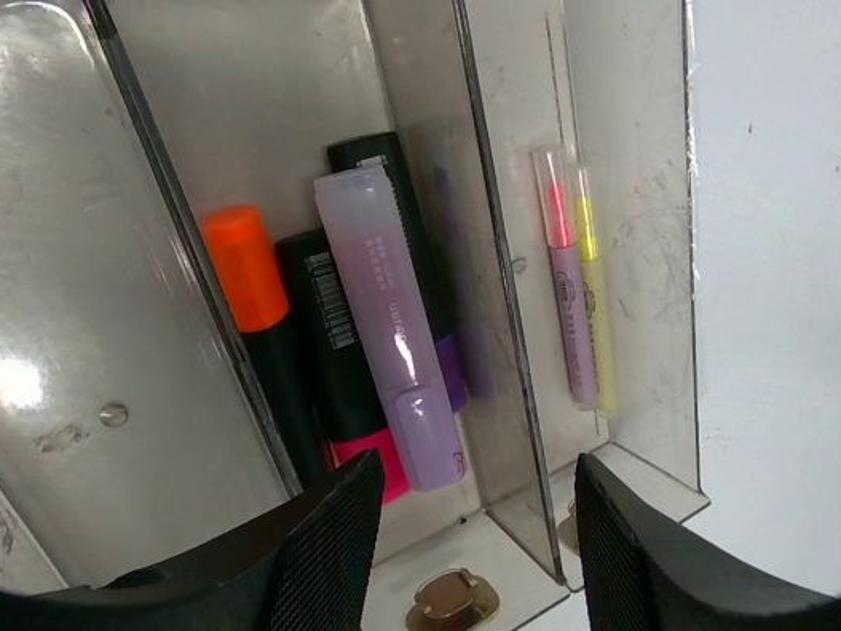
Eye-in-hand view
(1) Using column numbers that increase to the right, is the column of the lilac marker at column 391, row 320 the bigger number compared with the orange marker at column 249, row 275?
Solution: Yes
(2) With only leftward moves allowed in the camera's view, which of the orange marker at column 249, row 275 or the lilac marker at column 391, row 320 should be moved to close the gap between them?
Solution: The lilac marker
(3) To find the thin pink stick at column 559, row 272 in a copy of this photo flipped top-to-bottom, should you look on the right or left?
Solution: Right
